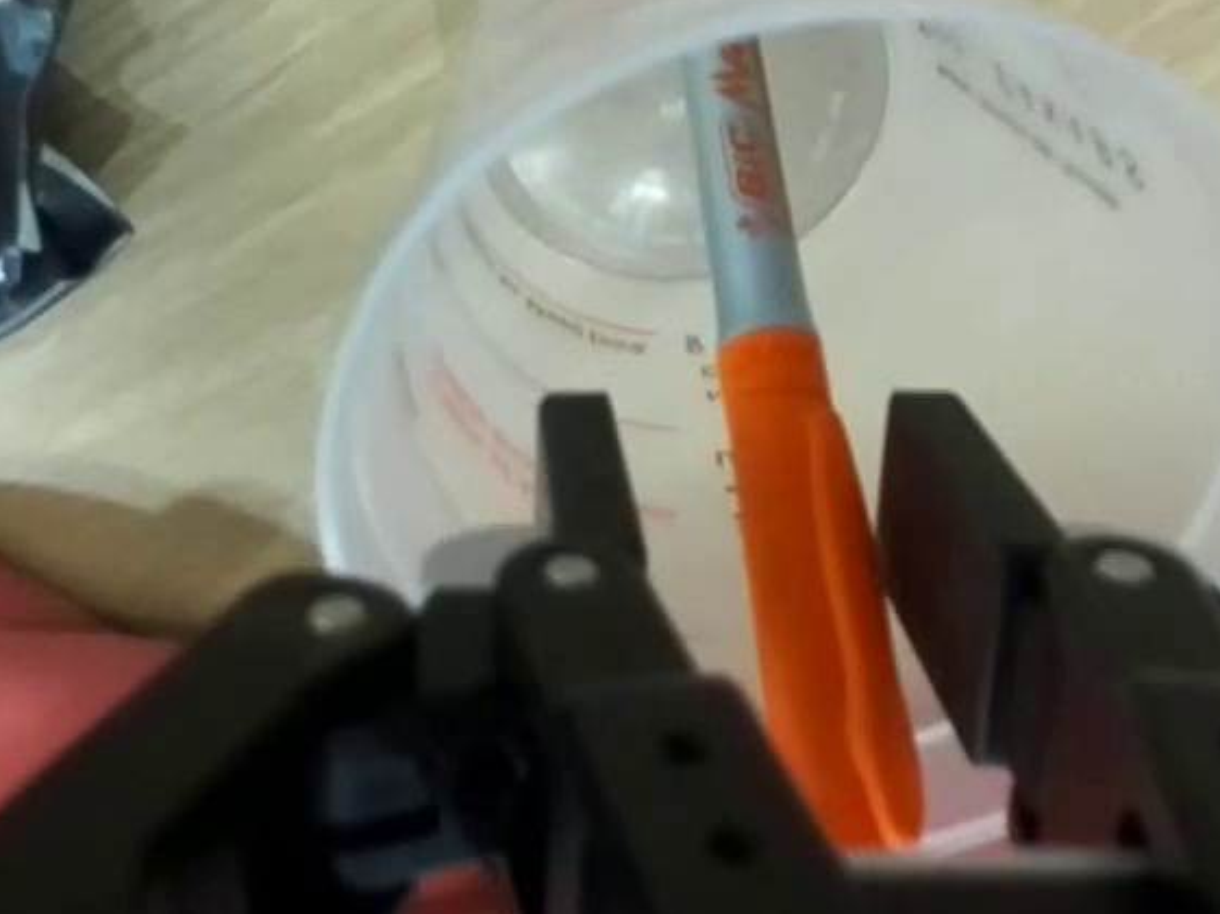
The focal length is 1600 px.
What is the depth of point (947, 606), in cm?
14.7
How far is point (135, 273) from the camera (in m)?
0.25
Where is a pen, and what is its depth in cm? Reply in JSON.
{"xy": [803, 536], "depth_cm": 17.2}
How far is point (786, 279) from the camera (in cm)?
19.3
